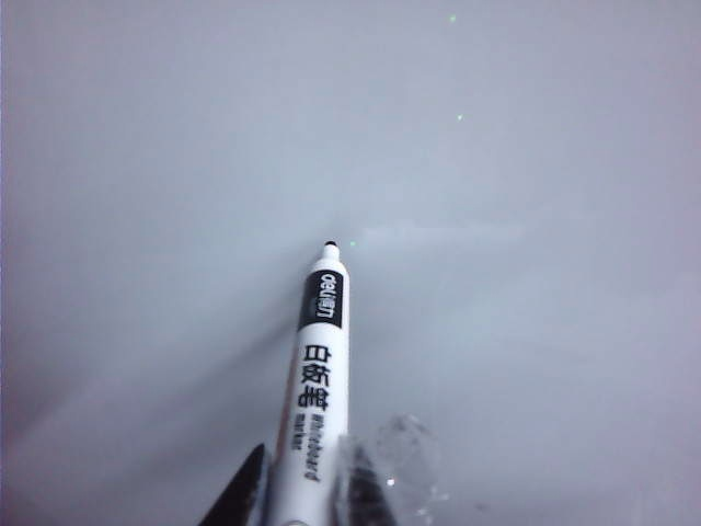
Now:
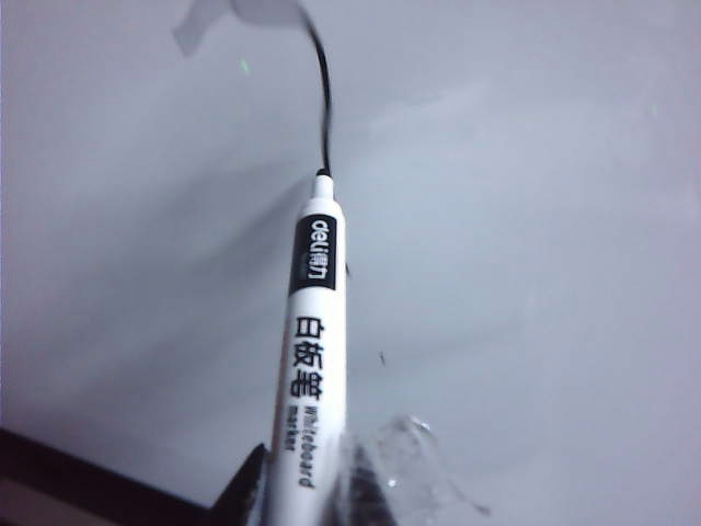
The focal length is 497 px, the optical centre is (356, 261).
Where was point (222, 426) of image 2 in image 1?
out of view
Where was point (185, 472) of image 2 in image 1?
out of view
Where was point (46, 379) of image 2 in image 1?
out of view
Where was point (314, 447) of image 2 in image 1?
moved
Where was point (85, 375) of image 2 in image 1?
out of view
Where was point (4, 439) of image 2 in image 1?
out of view
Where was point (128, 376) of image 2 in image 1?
out of view
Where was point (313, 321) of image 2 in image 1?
moved
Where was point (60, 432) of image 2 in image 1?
out of view
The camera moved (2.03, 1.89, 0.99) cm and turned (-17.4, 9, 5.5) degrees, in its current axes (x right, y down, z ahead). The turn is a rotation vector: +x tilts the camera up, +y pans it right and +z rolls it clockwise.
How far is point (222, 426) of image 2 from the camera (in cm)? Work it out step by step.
Same point in image 1: out of view, so can't triangulate
Depth ≈ 35.3 cm
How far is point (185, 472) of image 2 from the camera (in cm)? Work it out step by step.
Same point in image 1: out of view, so can't triangulate
Depth ≈ 39.6 cm
